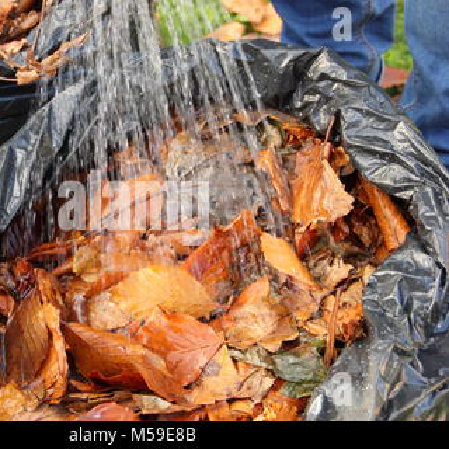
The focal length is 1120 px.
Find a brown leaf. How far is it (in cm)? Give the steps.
Position in the image: (118, 361)
Opposite edges: (63, 334), (180, 390)
Size in pixels = √((180 − 63)² + (390 − 334)²) = 130 px
Actual size ≈ 9.1 cm
Depth = focal length × actual size / size in pixels = 1120 × 9.1 / 130 = 78.4 cm
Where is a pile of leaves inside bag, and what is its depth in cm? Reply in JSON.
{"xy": [183, 298], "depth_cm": 81.6}
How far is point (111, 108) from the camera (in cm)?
90.5
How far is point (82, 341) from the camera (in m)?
0.796
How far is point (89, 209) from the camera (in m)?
0.902
